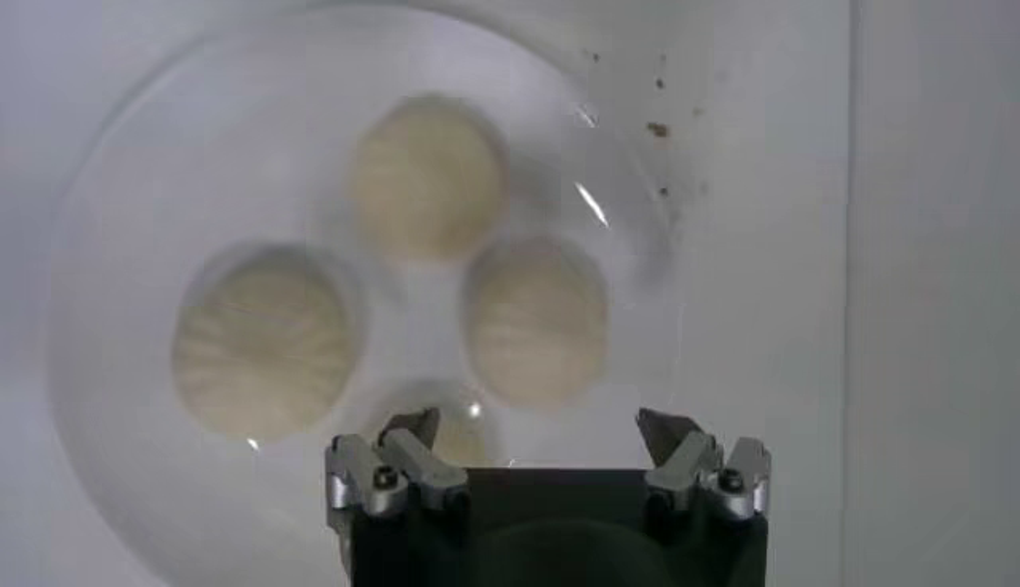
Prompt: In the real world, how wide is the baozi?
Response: 85 mm

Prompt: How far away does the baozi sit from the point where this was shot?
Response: 297 mm

